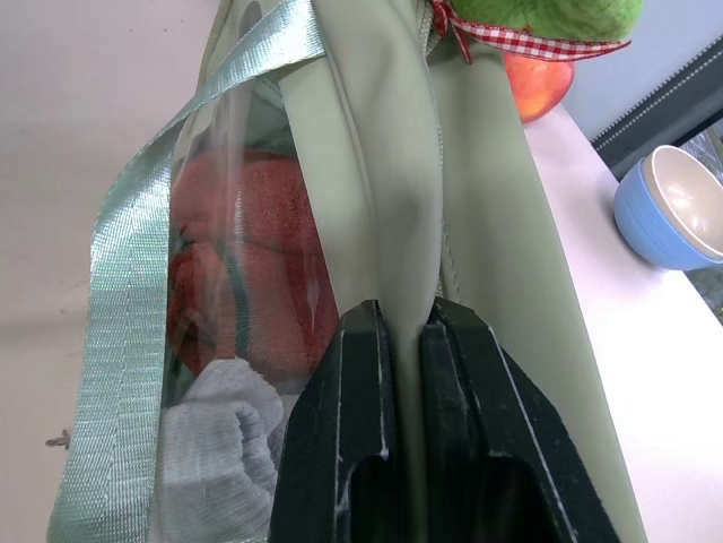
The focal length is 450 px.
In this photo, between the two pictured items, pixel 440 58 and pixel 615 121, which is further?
pixel 615 121

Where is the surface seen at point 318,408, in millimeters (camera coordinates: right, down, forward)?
(-5, 20, 64)

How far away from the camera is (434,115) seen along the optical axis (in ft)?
0.334

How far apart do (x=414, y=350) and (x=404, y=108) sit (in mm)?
55

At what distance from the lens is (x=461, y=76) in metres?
0.127

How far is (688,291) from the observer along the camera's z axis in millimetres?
485

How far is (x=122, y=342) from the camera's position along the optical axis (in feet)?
0.387

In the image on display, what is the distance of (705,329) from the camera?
0.457m

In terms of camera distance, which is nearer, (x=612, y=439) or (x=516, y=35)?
(x=612, y=439)

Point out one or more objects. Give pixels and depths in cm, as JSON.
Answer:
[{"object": "red-and-white checked ribbon", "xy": [532, 44], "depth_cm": 13.0}]

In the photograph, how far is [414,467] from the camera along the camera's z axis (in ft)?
0.220

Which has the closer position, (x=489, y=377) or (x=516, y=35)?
(x=489, y=377)

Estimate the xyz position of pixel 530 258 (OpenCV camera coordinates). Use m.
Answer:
(0.042, -0.003, 0.106)

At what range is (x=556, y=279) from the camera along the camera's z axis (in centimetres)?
10.5

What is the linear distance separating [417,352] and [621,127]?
0.708 metres

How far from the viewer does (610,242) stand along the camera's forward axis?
18.46 inches

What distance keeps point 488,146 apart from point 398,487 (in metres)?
0.090

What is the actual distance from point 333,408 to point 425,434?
0.015 m
